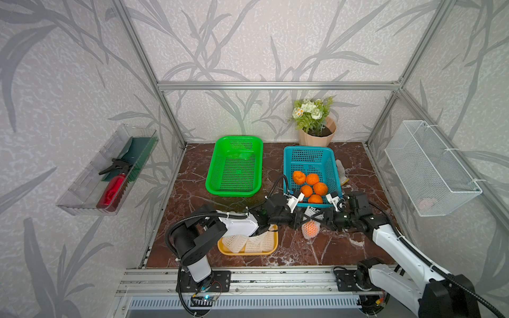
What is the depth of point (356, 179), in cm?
106.1
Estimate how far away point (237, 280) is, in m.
0.765
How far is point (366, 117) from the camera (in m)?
1.143
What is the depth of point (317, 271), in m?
0.783
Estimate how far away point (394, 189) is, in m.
1.047
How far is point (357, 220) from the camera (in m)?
0.649
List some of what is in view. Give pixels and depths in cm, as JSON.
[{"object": "potted white flower plant", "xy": [312, 122], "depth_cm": 93.6}, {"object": "aluminium front rail", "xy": [286, 281], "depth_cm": 76.5}, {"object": "yellow plastic tray", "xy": [222, 247], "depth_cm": 82.1}, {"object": "green plastic basket", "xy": [235, 167], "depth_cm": 109.3}, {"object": "white wire mesh basket", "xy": [433, 176], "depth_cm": 64.6}, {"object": "white yellow work glove", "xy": [343, 179], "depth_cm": 104.7}]
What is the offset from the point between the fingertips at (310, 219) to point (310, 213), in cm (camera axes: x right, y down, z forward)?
-0.2, -2.7, -0.5
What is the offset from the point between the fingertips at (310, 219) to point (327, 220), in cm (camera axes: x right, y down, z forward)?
4.8, -1.7, -6.8
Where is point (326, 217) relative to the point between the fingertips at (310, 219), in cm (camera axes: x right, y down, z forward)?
4.5, -2.9, -7.0
